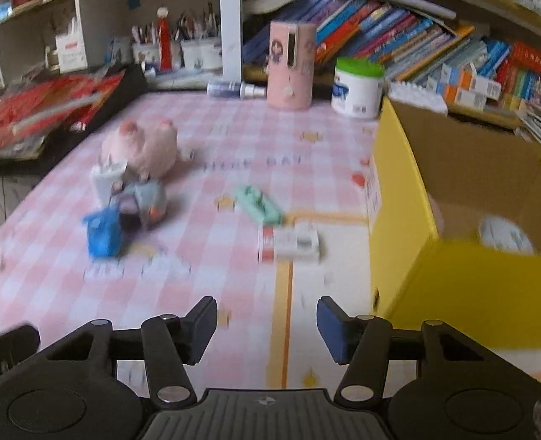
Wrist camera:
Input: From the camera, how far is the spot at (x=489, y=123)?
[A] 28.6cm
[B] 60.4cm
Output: B
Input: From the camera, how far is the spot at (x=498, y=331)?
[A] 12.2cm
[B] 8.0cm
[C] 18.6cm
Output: C
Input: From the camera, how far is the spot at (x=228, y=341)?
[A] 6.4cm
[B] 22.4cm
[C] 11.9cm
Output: B
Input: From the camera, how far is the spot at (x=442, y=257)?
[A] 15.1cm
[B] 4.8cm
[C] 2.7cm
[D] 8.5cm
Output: A
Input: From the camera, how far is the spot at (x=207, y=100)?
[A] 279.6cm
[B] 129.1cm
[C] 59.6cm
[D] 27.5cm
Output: C
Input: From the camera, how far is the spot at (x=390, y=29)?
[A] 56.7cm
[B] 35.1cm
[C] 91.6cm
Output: A
